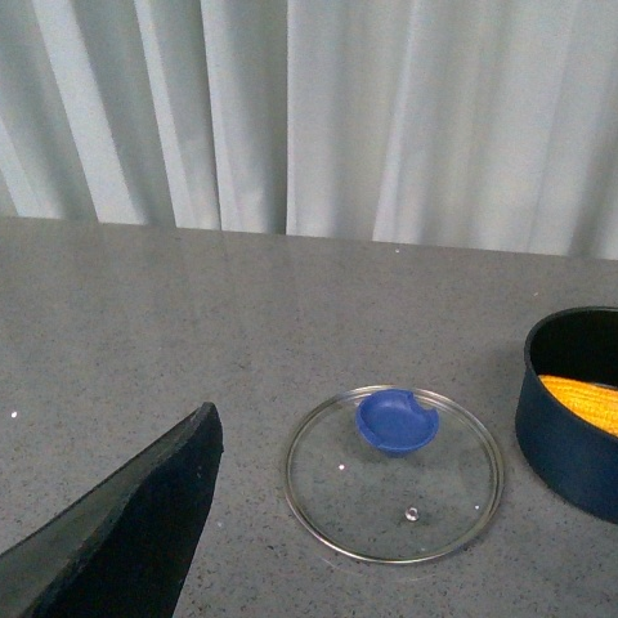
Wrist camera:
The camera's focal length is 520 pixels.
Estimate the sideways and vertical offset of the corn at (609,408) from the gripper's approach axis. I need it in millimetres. You'd move 180 millimetres right and 200 millimetres down.
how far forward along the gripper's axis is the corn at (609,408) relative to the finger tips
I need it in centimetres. Approximately 24.1 centimetres.
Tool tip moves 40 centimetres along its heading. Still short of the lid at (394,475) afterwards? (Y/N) N
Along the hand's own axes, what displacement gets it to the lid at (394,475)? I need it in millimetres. Move the gripper 6 millimetres right, 233 millimetres down and 203 millimetres forward.
